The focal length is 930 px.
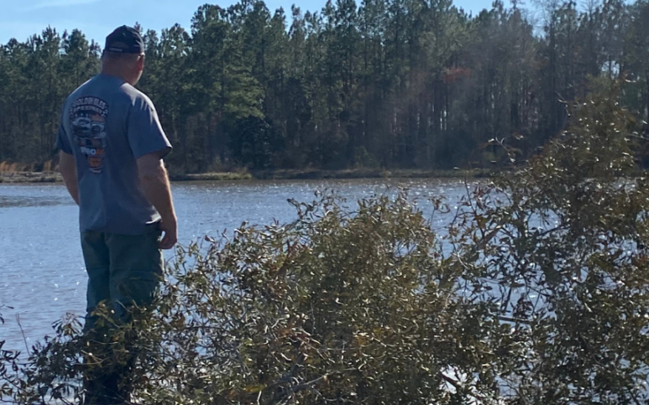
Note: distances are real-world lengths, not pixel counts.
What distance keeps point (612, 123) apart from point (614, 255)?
2.03 feet

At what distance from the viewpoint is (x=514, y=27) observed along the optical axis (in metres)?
61.7

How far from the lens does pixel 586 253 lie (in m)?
4.23

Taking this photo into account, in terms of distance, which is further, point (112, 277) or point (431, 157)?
point (431, 157)

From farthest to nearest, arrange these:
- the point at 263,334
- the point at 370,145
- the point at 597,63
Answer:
1. the point at 370,145
2. the point at 597,63
3. the point at 263,334

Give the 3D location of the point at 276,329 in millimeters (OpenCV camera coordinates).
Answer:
(-194, 516, 3745)

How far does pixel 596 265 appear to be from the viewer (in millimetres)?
4150

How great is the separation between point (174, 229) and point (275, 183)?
4979 cm

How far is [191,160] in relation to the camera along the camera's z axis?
70453mm

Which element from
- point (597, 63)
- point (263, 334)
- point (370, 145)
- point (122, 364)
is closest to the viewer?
point (263, 334)

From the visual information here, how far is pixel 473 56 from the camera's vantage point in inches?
2543

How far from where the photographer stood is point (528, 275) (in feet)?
14.3

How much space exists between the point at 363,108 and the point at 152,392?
225ft

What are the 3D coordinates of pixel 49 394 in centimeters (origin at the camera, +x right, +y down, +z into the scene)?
(-143, 100, 482)

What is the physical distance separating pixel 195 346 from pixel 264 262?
0.56 metres

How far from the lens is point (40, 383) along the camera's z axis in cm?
467

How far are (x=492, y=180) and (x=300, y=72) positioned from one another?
7079 cm

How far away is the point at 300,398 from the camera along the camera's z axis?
3518 millimetres

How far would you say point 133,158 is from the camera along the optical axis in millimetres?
4847

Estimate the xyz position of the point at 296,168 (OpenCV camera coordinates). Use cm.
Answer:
(-202, -251, 6778)

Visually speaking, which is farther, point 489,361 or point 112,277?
point 112,277

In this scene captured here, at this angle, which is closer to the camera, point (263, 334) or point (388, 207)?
point (263, 334)

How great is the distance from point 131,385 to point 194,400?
0.94 metres
